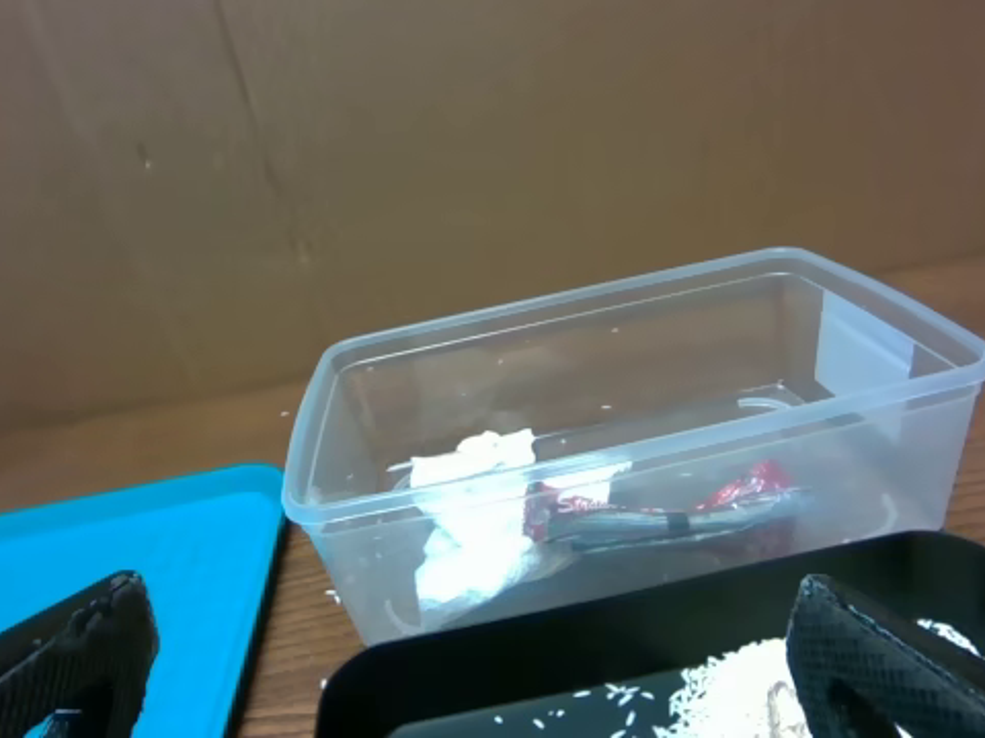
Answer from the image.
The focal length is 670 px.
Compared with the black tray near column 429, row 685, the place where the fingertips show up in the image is higher.
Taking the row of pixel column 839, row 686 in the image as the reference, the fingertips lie above it.
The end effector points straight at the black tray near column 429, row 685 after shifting 0.017 m to the left and 0.166 m down.
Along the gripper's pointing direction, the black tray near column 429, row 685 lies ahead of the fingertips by 0.125 m.
